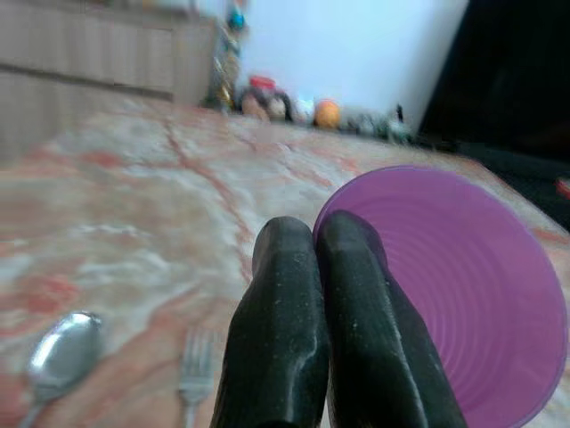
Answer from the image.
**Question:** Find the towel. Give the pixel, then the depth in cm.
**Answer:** not in frame

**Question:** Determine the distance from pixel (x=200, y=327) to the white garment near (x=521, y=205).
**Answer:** not found

